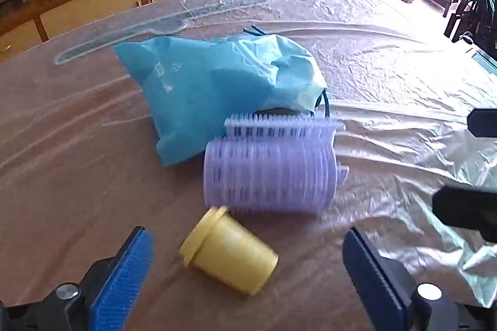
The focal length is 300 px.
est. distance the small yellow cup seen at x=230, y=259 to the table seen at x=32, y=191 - 6.2 inches.
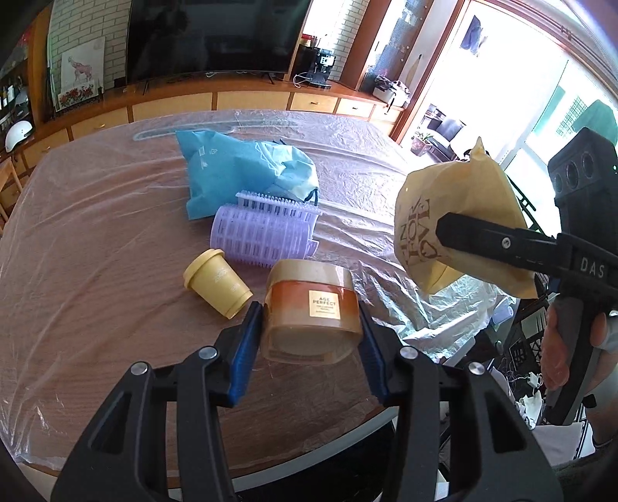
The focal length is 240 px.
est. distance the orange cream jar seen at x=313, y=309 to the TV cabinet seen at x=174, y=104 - 65.0 inches.
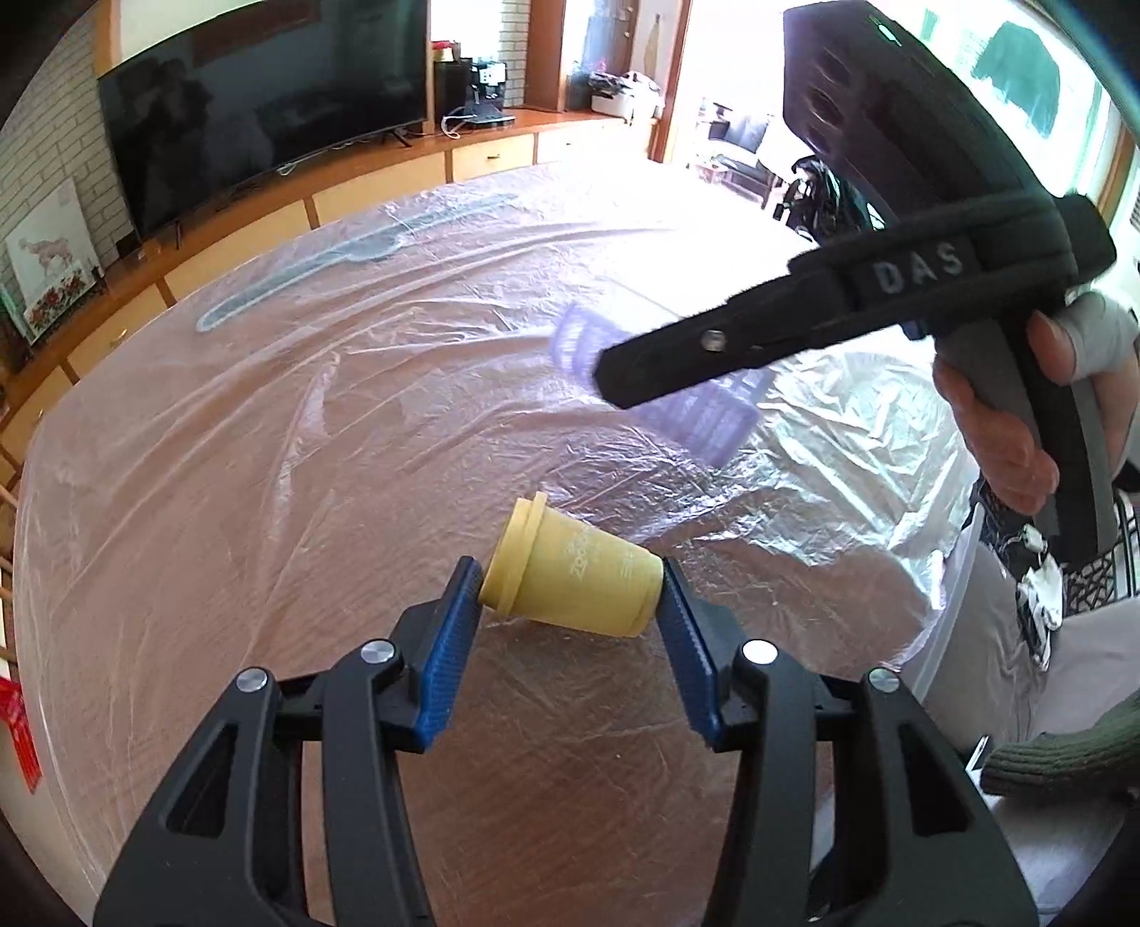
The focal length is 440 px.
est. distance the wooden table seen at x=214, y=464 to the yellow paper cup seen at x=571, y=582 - 6.4 inches.
